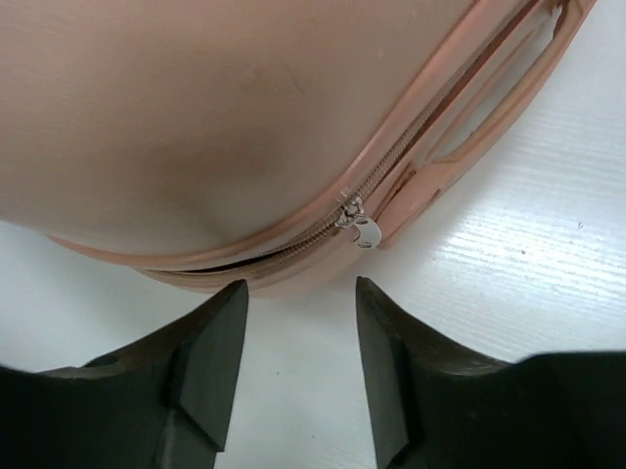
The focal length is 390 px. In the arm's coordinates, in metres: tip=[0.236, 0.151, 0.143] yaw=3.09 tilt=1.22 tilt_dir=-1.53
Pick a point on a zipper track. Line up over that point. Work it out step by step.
Zipper track: pixel (325, 229)
Going straight down, the gripper lands at: (355, 320)
Gap right in the image ≈ 0.006 m, ignoring height (the point only appears left of the landing spot because of the viewpoint)
Gap up in the image ≈ 0.027 m
Image right, in the arm's axes = (cos(yaw), sin(yaw)) = (cos(3.09), sin(3.09)) = (-0.999, 0.052)
Image up, in the arm's axes = (-sin(yaw), cos(yaw)) = (-0.052, -0.999)
Move = gap right · image right + gap up · image up = 0.006 · (-0.999, 0.052) + 0.027 · (-0.052, -0.999) = (-0.007, -0.027) m
Target = tip + move = (0.236, 0.151) + (-0.007, -0.027) = (0.229, 0.124) m
Length of the move = √((-0.007)² + (-0.027)²) = 0.028 m
Lined up before moving (within 0.02 m)? 0.028 ≥ 0.02, so no
